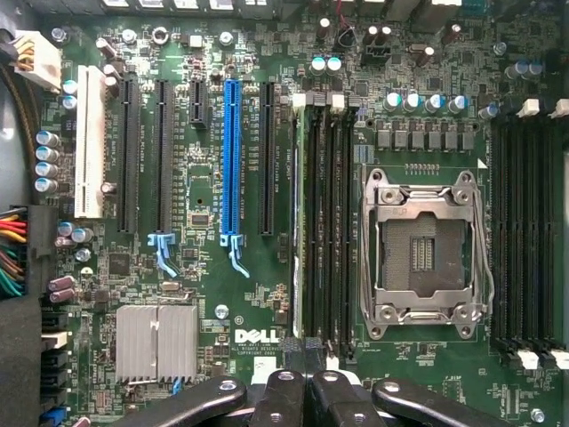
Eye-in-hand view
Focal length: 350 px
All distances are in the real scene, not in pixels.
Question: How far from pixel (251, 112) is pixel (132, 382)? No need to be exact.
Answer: 173 millimeters

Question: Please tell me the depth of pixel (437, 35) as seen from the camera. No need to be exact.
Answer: 217 millimeters

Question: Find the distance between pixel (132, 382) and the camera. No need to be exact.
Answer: 199 millimeters

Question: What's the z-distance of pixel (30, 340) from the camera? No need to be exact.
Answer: 175 millimeters

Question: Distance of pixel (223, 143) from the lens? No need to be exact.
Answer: 212 millimeters

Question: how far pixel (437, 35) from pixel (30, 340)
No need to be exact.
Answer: 289 millimeters

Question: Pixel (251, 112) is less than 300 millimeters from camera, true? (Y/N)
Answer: Y

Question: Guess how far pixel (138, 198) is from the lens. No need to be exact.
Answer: 209 millimeters

